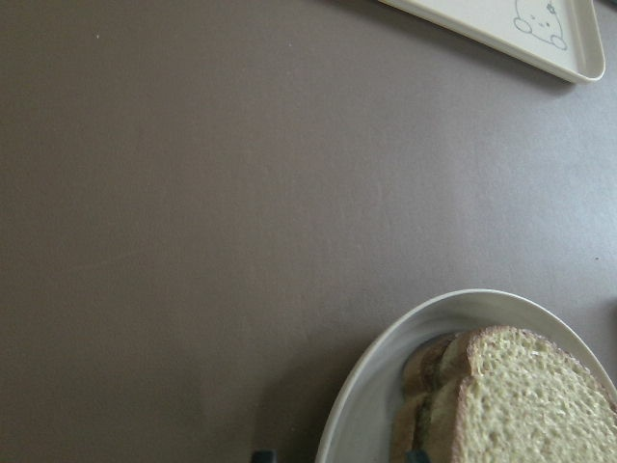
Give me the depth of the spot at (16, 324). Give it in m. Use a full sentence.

Relative to the camera, the spot at (16, 324) sits at a depth of 0.161 meters.

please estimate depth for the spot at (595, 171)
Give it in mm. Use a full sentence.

The camera sees the spot at (595, 171) at a depth of 341 millimeters.

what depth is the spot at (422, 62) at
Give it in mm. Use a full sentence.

The spot at (422, 62) has a depth from the camera of 289 millimeters.

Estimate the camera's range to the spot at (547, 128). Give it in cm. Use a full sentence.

The range from the camera to the spot at (547, 128) is 32.9 centimeters.

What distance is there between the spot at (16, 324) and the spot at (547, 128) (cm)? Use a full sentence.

The spot at (16, 324) and the spot at (547, 128) are 34.4 centimeters apart.

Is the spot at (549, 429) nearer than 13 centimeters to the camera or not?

no

